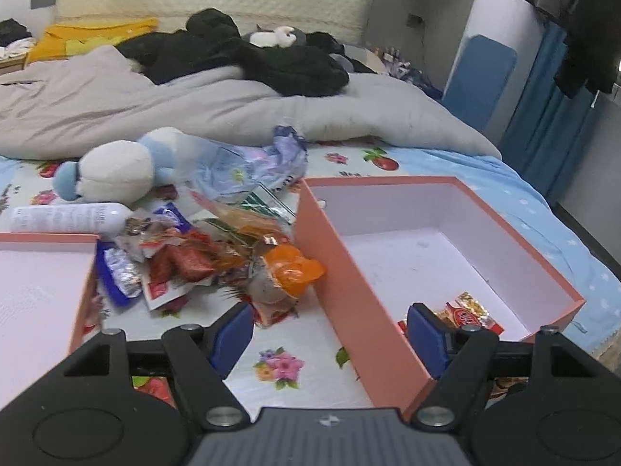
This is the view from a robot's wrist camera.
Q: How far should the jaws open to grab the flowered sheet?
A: 5.1 centimetres wide.
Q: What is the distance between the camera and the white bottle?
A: The depth is 42.7 centimetres.
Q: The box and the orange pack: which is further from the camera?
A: That's the box.
